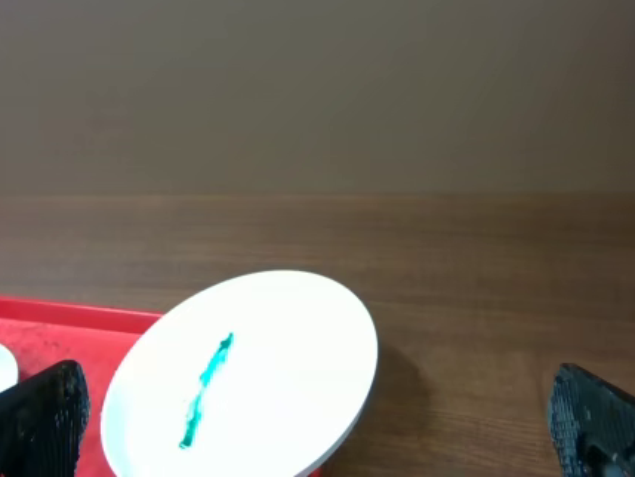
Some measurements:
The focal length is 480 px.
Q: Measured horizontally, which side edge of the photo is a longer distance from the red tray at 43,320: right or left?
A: right
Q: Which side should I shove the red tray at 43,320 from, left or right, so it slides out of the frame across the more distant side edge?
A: left
